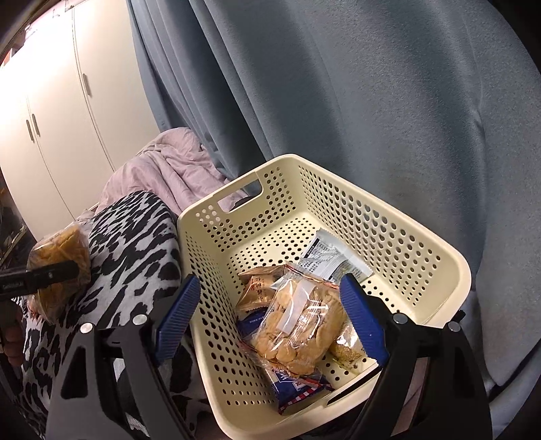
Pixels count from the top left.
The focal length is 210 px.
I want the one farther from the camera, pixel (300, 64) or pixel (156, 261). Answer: pixel (300, 64)
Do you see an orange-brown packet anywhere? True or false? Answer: true
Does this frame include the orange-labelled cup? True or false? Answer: false
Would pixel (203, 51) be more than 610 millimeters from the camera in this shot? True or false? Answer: false
